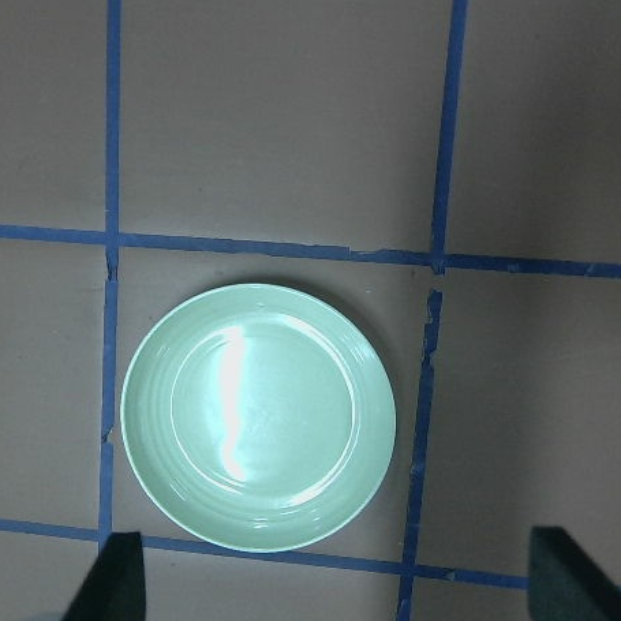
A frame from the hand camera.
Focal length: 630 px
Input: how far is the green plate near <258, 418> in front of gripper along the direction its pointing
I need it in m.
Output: Approximately 0.320 metres.
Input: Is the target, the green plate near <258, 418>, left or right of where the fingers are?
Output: From what I can see, left.
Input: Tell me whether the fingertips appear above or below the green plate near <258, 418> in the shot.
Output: The fingertips appear below the green plate near <258, 418> in the shot.
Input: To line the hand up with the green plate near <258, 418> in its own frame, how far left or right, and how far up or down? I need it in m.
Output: Shift 0.031 metres to the left and 0.054 metres down.
